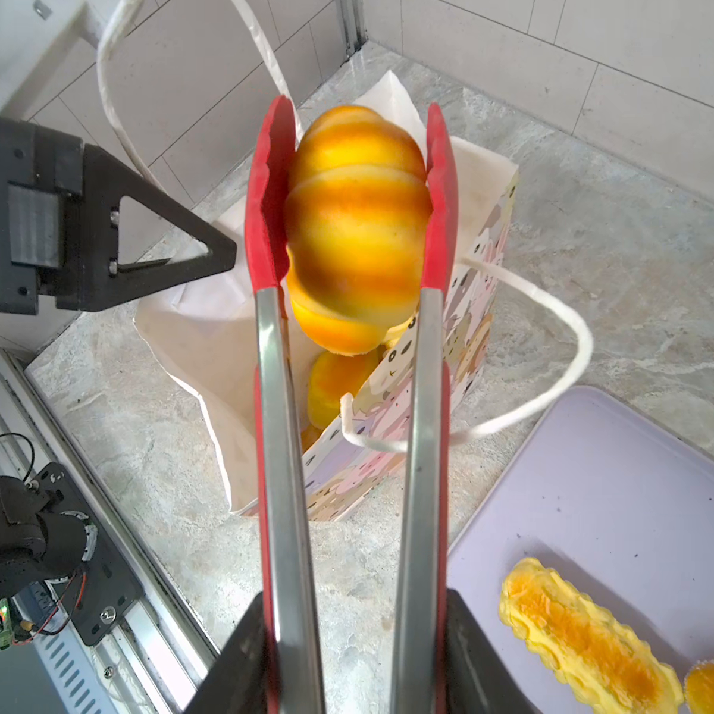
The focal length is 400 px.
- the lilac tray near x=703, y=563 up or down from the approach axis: Down.
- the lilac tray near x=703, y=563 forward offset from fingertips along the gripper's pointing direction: 18.5 centimeters.
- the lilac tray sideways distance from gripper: Right 31.3 centimeters.
